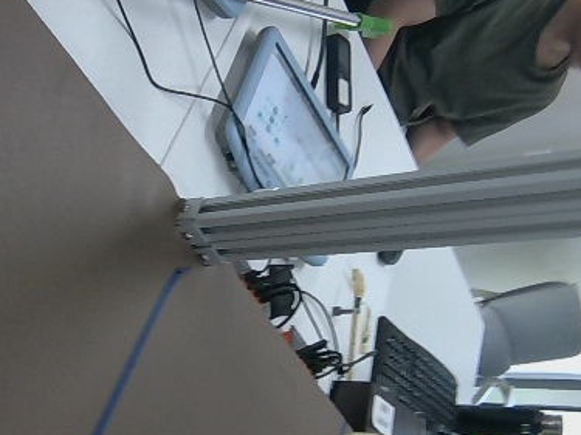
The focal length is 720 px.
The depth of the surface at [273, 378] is 79.1 cm.
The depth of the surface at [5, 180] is 50.0 cm.
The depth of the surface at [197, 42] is 89.8 cm.
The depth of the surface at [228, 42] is 96.0 cm.
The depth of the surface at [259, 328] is 77.6 cm.
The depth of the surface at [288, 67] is 103.5 cm.
